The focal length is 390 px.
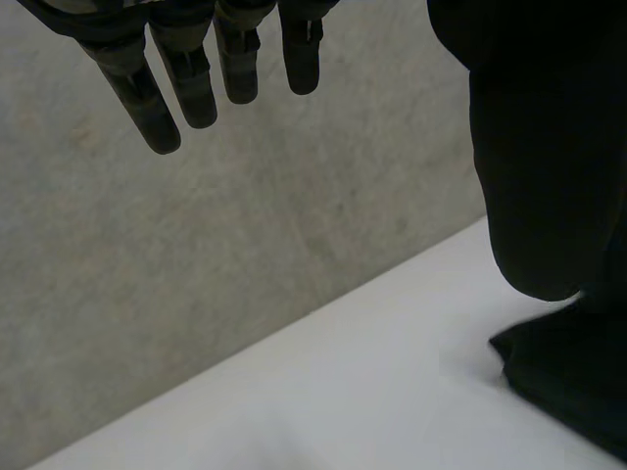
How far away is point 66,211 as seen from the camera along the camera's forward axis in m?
0.543

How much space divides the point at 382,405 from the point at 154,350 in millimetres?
379

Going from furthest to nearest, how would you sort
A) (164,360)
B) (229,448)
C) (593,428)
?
(164,360) > (229,448) > (593,428)

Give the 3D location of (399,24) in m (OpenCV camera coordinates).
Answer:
(0.167, -0.420, 0.750)

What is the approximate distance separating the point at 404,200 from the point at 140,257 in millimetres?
491

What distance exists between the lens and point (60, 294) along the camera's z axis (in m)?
0.544

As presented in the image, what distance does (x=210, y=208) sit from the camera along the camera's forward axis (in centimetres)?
62.1

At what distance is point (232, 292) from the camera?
639 mm

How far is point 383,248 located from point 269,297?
24.3 cm

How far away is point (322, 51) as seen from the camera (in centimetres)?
69.0

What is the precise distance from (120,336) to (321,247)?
1.163 ft

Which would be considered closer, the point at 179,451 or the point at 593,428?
the point at 593,428

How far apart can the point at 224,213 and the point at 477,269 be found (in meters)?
0.409

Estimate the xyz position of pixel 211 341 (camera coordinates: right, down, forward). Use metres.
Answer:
(-0.169, 0.168, 0.627)

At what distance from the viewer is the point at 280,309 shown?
672 millimetres

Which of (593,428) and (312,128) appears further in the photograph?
(312,128)

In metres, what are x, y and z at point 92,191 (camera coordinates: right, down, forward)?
(-0.322, -0.068, 0.555)

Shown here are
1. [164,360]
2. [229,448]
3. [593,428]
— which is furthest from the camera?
[164,360]

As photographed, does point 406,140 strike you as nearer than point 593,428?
No

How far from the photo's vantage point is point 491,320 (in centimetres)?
44.1

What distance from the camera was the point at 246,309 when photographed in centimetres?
64.8

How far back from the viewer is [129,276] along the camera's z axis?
0.578 m

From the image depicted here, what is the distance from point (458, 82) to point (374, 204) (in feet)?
1.090
